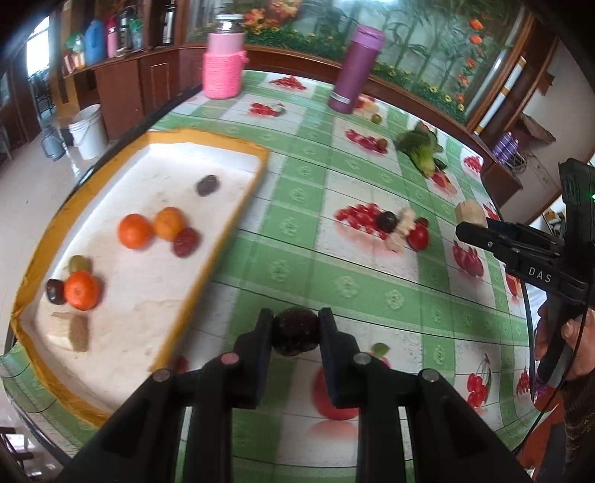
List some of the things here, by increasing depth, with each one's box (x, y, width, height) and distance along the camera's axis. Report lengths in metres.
- white tray: [12, 129, 256, 295]; 0.167 m
- red cherry tomato: [406, 223, 23, 28]; 0.246 m

